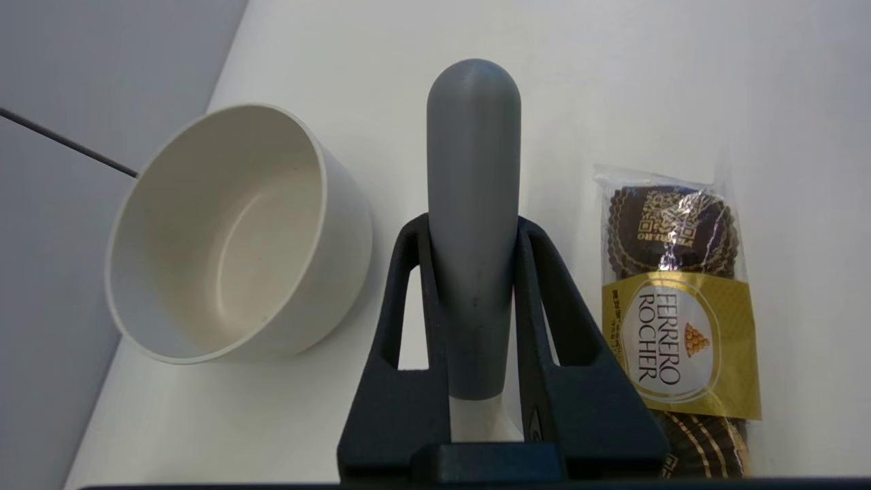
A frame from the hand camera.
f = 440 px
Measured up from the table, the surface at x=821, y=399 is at 0.0 cm.
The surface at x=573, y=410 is 10.9 cm above the table.
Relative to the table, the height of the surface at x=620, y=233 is 2.4 cm.
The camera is 18.7 cm above the table.
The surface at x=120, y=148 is 4.2 cm above the table.
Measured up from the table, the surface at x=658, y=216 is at 2.9 cm.
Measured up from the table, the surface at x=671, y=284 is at 3.3 cm.
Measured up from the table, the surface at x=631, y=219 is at 2.6 cm.
